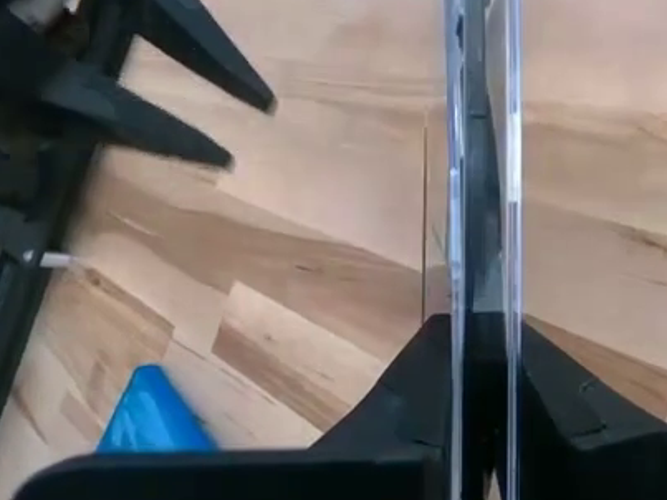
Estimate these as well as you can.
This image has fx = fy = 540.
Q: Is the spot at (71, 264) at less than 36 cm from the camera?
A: no
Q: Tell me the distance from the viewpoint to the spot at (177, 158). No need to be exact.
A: 20 cm
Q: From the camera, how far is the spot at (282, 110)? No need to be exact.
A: 32 cm
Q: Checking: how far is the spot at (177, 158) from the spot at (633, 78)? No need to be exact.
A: 17 cm
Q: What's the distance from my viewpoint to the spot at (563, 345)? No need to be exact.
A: 19 cm
